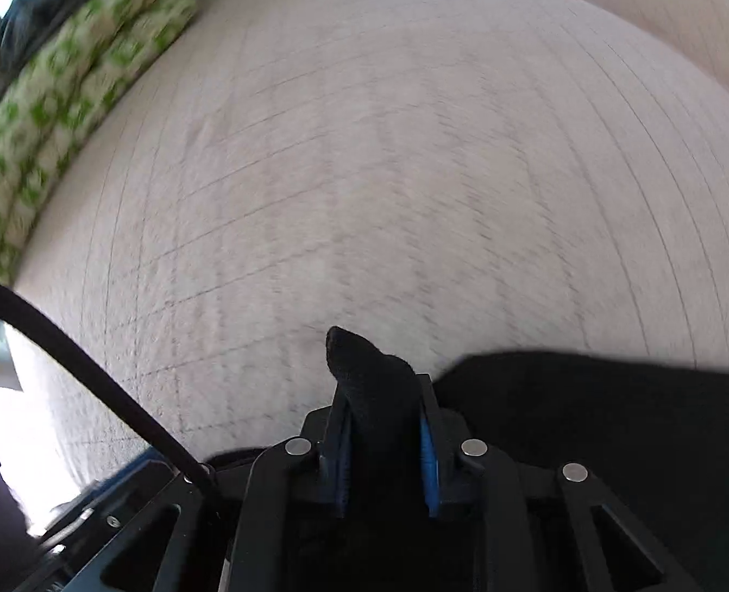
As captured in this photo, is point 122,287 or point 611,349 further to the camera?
point 122,287

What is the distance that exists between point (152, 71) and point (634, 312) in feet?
1.553

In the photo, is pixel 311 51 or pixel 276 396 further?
pixel 311 51

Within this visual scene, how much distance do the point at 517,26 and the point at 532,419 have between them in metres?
0.261

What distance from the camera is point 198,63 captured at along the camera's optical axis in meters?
0.232

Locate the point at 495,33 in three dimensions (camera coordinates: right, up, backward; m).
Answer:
(0.090, 0.187, -0.169)

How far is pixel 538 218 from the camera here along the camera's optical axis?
13.4cm

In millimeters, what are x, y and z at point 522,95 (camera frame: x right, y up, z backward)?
(89, 116, -151)

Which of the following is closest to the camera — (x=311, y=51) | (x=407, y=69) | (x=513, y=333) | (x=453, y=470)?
(x=453, y=470)

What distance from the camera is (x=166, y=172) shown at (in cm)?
19.4

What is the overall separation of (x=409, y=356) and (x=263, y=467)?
0.077 m

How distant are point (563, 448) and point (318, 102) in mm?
221

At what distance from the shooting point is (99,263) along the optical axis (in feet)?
0.623

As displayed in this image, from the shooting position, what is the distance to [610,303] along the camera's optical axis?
11.8cm

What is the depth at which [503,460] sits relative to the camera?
71 millimetres

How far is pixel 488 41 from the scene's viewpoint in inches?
6.61

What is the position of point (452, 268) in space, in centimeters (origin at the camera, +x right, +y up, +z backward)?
(3.7, 1.2, -13.7)

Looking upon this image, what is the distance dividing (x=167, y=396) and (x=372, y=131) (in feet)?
0.589

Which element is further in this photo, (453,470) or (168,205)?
(168,205)

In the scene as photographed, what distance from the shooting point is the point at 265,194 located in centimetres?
16.7

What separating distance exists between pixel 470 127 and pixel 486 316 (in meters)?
0.099

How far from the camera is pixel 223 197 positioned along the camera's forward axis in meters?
0.174

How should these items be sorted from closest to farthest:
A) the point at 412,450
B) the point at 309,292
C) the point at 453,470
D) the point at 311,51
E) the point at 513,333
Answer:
the point at 453,470, the point at 412,450, the point at 513,333, the point at 309,292, the point at 311,51
